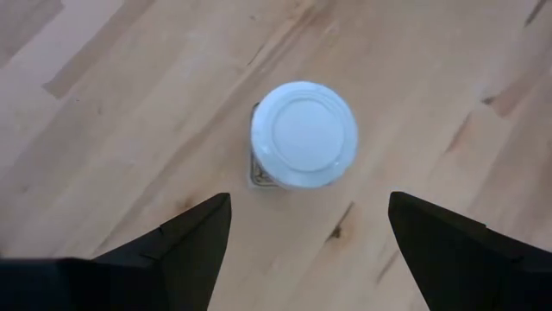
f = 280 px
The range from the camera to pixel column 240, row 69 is 9 in.
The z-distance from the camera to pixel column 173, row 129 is 9 in.
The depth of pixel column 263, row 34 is 10 in.
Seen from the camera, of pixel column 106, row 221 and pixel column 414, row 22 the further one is pixel column 414, row 22.
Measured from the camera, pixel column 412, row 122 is 11 in away.
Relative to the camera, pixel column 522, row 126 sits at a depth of 12 in.
